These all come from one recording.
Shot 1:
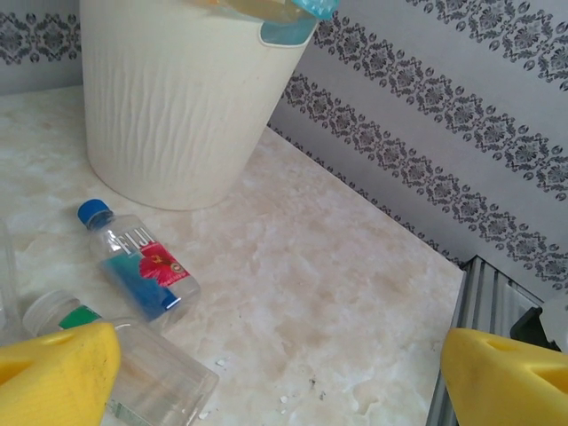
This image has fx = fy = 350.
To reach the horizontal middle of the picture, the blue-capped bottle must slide right.
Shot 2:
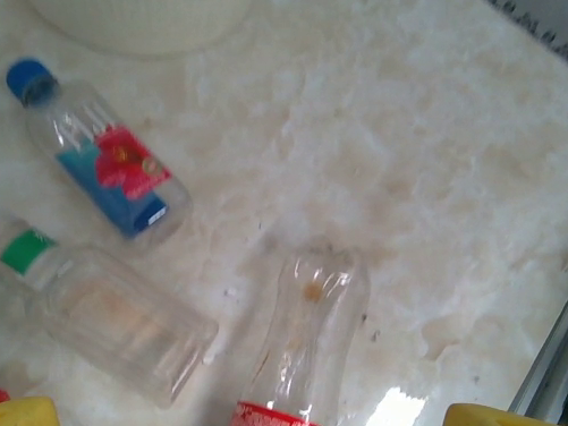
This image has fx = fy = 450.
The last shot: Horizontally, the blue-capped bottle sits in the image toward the left.
